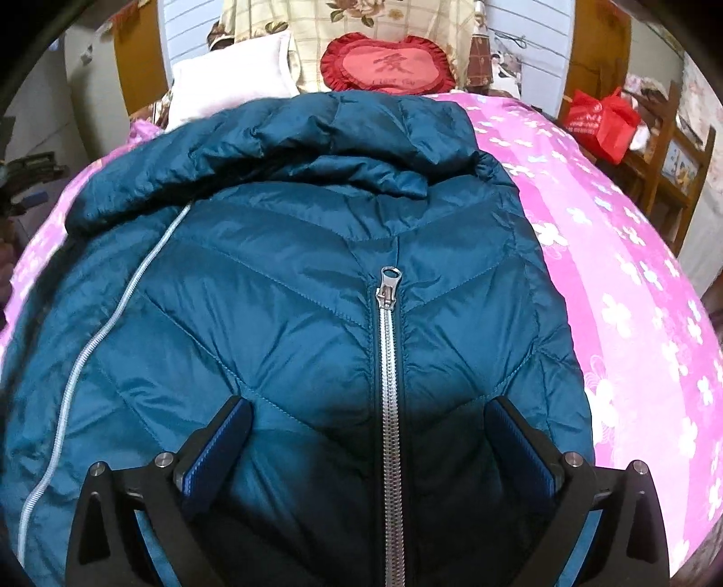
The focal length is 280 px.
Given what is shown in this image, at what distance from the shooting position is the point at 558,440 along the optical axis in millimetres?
94

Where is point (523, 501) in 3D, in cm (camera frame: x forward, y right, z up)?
(6.5, 5.1, -5.8)

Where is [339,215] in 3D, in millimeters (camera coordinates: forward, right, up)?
(176, -16, 70)

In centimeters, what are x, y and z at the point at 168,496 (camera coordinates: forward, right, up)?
(4.6, -4.9, -4.4)

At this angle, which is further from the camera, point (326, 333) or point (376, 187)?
point (376, 187)

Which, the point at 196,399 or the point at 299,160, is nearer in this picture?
the point at 196,399

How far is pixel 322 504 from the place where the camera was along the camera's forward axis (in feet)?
0.280

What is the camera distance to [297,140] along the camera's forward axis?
0.180 meters

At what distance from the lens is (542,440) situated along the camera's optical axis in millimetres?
72

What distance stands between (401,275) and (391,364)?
5.1 cm

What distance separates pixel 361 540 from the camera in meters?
0.078

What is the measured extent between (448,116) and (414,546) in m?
0.375

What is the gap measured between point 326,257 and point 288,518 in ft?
0.430

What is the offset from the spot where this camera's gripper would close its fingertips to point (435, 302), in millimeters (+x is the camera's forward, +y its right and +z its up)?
(8, 35, 45)

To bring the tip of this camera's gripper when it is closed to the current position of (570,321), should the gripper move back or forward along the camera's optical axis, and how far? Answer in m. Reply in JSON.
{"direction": "forward", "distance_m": 0.024}

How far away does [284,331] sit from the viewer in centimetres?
12.7

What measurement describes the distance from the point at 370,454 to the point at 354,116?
9.81 inches

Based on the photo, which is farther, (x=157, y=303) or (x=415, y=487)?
(x=157, y=303)

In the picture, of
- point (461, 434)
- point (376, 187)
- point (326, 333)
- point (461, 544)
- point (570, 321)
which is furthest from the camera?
point (376, 187)

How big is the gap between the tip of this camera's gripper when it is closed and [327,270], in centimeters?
7.0

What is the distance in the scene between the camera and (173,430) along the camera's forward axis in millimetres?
93

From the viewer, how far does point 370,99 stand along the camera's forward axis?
22.0 centimetres

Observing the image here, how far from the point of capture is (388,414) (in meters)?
0.109

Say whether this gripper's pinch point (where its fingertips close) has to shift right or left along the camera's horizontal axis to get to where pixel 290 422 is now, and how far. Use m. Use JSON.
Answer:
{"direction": "left", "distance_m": 0.031}

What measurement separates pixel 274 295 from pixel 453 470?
116 millimetres

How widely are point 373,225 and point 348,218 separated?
17mm

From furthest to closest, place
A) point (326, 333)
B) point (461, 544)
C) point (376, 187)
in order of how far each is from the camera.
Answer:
1. point (376, 187)
2. point (326, 333)
3. point (461, 544)
